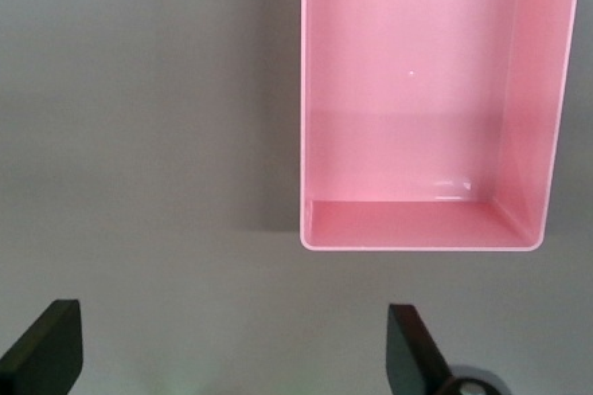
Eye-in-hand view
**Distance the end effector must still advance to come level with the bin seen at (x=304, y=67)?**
0.340 metres

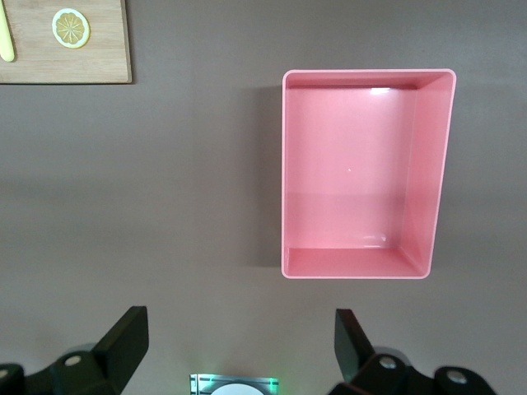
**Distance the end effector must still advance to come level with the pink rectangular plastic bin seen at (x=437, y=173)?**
0.325 metres

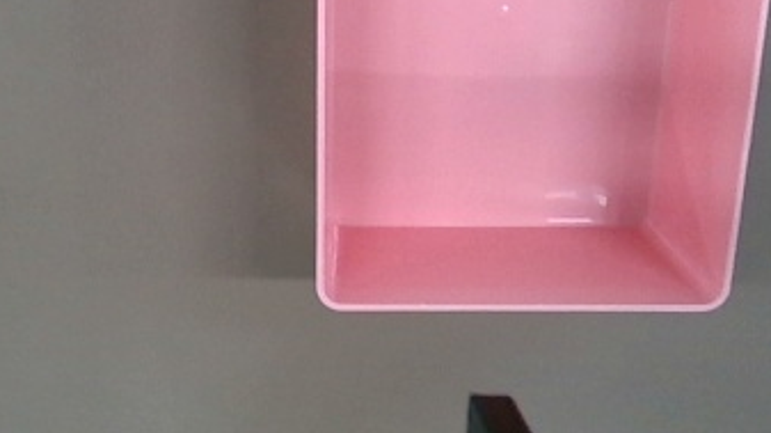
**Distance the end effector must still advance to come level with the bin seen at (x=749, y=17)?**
0.326 metres

